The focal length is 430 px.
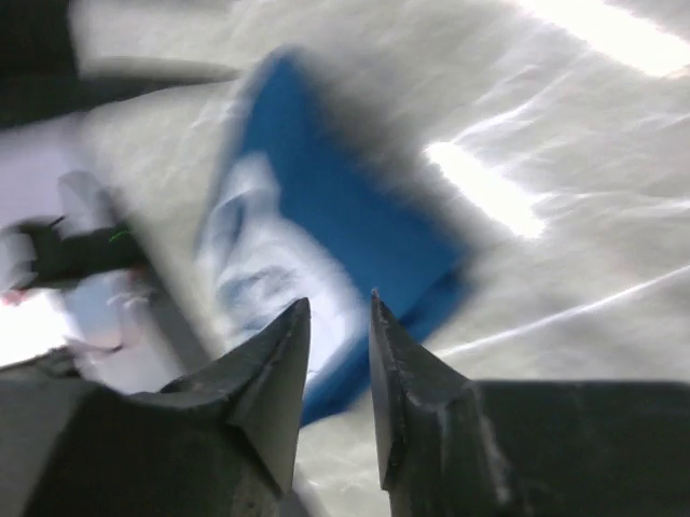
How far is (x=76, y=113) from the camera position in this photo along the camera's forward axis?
178 mm

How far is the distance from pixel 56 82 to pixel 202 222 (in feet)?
0.881

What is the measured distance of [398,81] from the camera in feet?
0.807

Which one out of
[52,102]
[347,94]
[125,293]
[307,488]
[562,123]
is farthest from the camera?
[125,293]

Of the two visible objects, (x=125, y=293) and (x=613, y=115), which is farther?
(x=125, y=293)

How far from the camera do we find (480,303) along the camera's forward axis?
23.9 cm

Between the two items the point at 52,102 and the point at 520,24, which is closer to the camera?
the point at 52,102

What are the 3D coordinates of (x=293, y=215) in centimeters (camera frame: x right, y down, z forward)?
(-4.3, -2.9, 30.4)

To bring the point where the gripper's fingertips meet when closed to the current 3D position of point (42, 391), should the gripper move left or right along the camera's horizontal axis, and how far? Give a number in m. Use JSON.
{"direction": "left", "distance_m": 0.020}

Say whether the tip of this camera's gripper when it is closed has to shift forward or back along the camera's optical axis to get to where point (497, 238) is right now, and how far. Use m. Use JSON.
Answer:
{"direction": "forward", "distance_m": 0.075}

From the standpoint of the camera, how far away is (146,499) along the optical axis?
0.140 ft

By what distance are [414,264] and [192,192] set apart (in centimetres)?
29.0

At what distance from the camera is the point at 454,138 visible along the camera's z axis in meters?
0.229

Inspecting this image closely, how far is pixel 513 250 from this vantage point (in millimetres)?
220

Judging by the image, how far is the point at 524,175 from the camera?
0.208 meters

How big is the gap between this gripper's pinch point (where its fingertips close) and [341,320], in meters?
0.136

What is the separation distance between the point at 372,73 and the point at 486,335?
170 mm

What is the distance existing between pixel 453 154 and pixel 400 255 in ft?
0.222

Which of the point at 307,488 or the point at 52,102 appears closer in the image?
the point at 52,102

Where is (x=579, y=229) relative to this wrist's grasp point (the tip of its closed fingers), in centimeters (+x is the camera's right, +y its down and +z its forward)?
(11.0, -3.1, 4.6)

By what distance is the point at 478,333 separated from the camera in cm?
24.4

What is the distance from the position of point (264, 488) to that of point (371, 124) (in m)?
0.228

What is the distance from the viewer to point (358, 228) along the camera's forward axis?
279 mm

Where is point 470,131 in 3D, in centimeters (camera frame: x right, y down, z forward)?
(6.2, -6.6, 22.2)

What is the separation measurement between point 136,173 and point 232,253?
0.277m

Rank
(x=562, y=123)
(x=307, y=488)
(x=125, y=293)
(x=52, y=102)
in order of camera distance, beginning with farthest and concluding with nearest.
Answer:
(x=125, y=293), (x=307, y=488), (x=562, y=123), (x=52, y=102)

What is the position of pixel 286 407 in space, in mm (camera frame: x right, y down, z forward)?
(-16, 36, 100)
